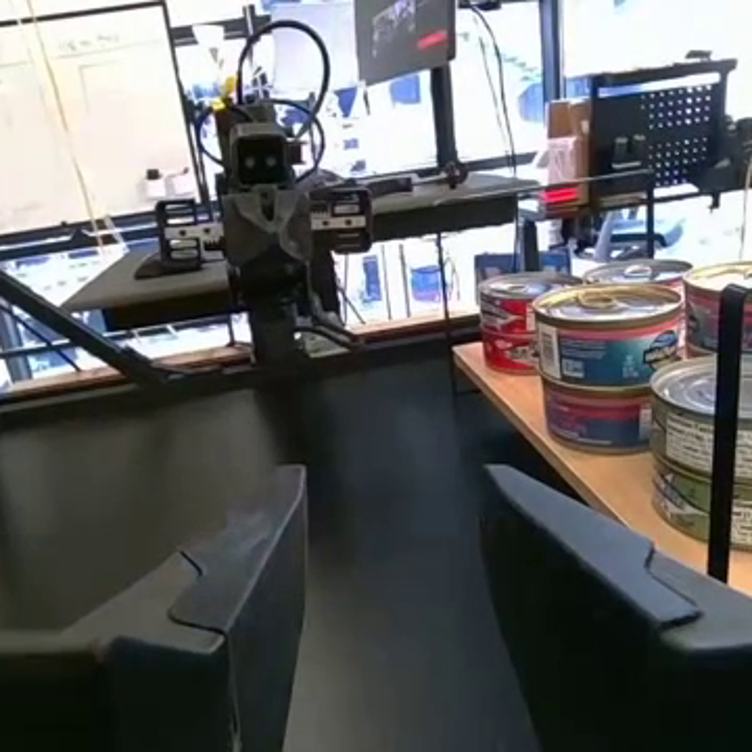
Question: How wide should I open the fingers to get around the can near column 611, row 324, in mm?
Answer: 76 mm

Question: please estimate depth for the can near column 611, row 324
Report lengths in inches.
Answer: 14.8 in

